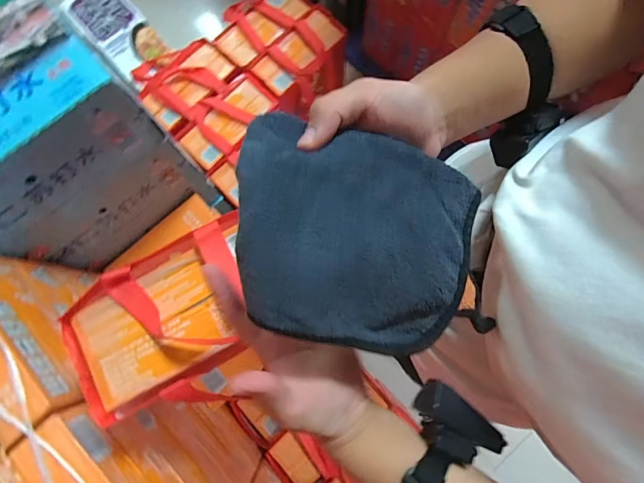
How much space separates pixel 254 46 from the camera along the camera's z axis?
3.532 ft

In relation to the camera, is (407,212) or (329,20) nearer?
(407,212)

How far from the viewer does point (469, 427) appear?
296 mm

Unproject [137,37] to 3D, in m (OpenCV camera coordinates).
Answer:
(-0.571, -0.634, 1.169)

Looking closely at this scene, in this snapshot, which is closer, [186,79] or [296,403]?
[296,403]

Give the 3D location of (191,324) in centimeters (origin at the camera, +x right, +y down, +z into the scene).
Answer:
(-14.9, 9.5, 43.0)

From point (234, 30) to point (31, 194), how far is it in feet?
2.574

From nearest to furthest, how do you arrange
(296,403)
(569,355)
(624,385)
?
(624,385) → (569,355) → (296,403)

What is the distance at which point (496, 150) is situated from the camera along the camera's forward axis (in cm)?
33.3

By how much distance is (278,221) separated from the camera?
0.226m

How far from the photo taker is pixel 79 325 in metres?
0.433

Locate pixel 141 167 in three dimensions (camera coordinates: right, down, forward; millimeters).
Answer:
(-324, -133, 677)

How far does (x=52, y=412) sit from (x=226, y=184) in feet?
2.166

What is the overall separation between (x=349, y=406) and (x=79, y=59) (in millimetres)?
540

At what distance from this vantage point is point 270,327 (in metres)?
0.238

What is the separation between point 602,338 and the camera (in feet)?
0.671

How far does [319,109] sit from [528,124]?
7.56 inches

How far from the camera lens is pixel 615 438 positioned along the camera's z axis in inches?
7.77

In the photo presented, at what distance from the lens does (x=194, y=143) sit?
1.022m

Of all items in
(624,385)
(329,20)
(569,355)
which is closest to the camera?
(624,385)

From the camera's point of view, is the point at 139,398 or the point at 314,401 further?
the point at 139,398

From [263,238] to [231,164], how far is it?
0.836 meters

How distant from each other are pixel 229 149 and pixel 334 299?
2.856 feet
